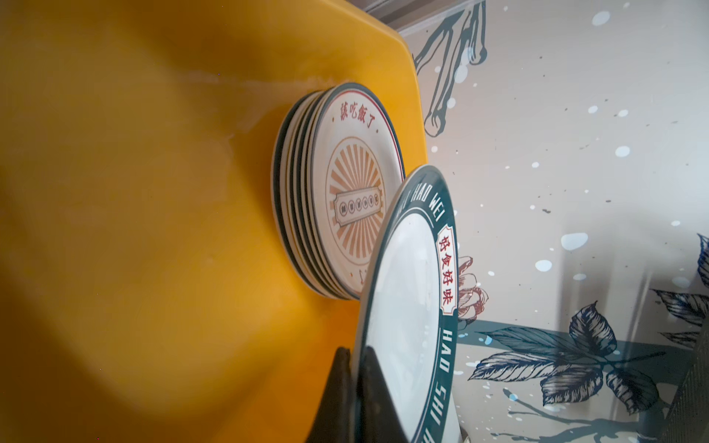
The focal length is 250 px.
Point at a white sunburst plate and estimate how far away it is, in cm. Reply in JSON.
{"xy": [355, 153], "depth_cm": 22.0}
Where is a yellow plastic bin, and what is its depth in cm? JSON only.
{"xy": [168, 336], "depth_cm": 13.4}
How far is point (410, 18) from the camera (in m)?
0.319
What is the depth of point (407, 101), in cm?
27.8
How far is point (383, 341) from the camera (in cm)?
13.3
